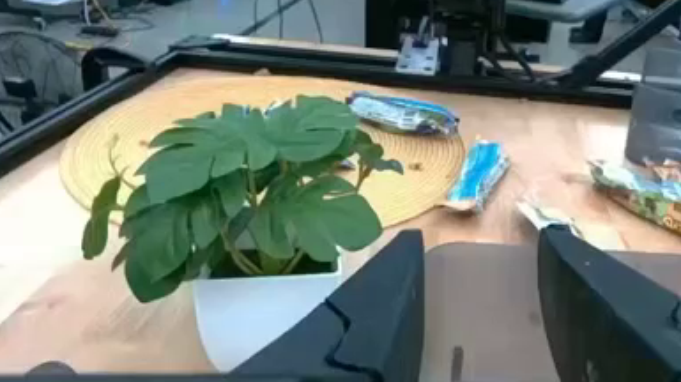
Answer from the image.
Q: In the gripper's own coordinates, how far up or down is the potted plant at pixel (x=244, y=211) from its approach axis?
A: 45 millimeters down
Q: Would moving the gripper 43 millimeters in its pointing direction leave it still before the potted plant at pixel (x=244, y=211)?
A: Yes
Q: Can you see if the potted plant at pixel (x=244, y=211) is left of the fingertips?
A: Yes
